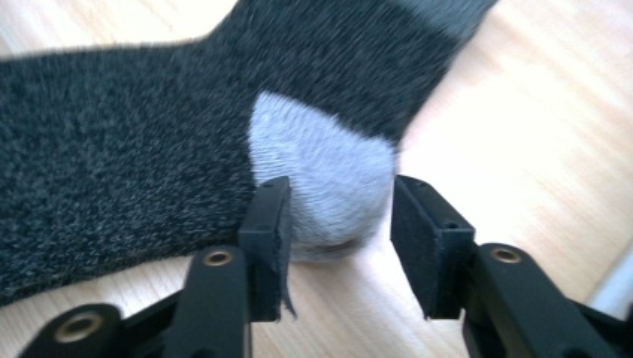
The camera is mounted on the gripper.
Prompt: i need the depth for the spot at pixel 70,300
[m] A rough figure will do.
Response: The camera is 0.11 metres from the spot at pixel 70,300.

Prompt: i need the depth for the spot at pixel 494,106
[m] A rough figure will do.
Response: The camera is 0.16 metres from the spot at pixel 494,106.

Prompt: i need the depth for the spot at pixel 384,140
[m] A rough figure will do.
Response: The camera is 0.13 metres from the spot at pixel 384,140.

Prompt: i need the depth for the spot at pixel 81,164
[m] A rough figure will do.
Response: The camera is 0.12 metres from the spot at pixel 81,164.

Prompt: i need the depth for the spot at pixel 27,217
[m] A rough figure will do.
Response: The camera is 0.11 metres from the spot at pixel 27,217.

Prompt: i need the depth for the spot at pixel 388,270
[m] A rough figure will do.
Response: The camera is 0.13 metres from the spot at pixel 388,270.

